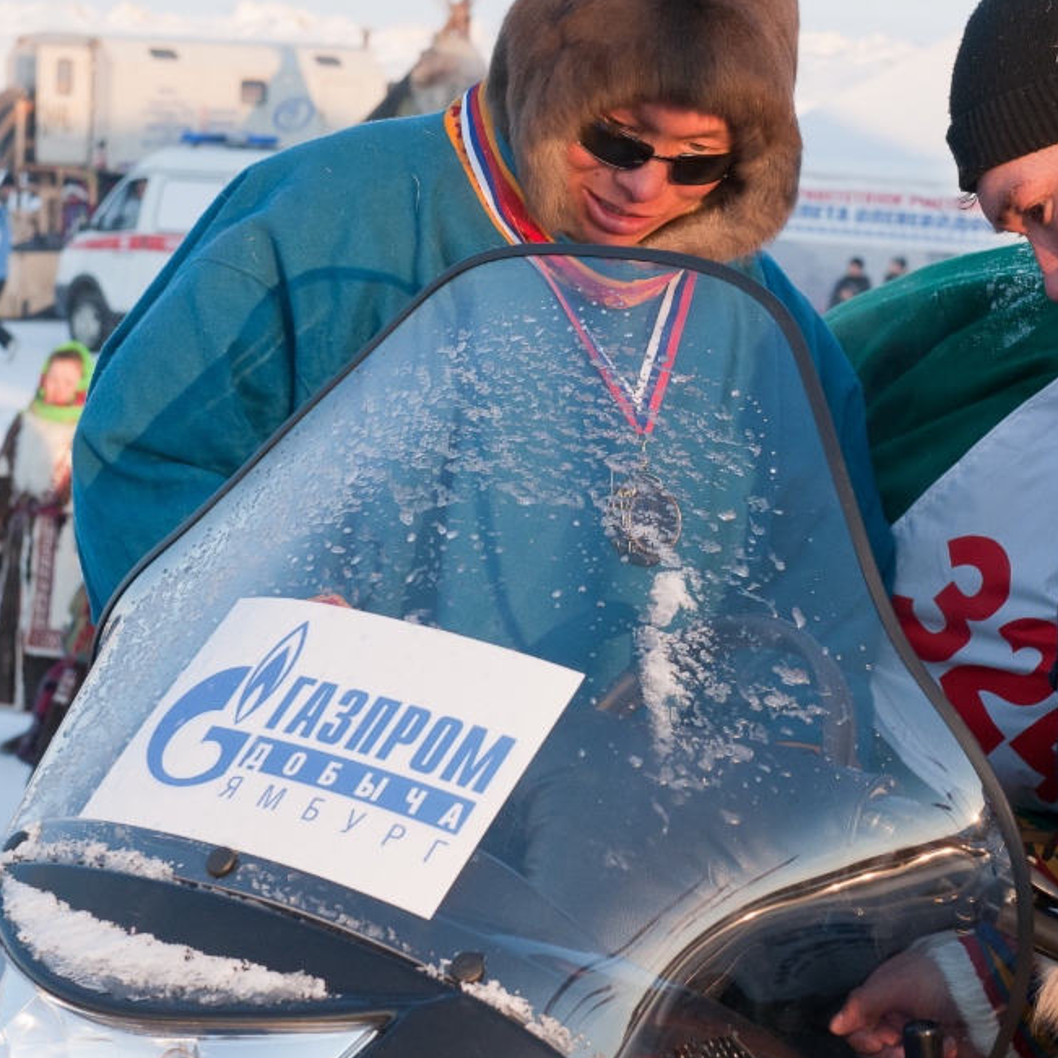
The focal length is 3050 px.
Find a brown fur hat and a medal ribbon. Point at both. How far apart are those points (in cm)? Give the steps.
Brown fur hat: at (662, 44), depth ~ 256.4 cm
Medal ribbon: at (517, 208), depth ~ 270.5 cm
Offset across the image ~ 18.4 cm
Depth offset = 270.5 - 256.4 = 14.1 cm
Straight-line distance = sqrt(offset across the image**2 + depth offset**2) = sqrt(18.4**2 + 14.1**2) = 23.2 cm
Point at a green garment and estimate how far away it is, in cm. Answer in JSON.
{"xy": [307, 325], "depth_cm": 257.1}
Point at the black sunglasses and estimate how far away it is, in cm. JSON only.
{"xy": [644, 151], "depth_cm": 259.8}
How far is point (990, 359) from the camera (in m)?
2.77
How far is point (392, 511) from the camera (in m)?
2.03
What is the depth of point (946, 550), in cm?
257.1
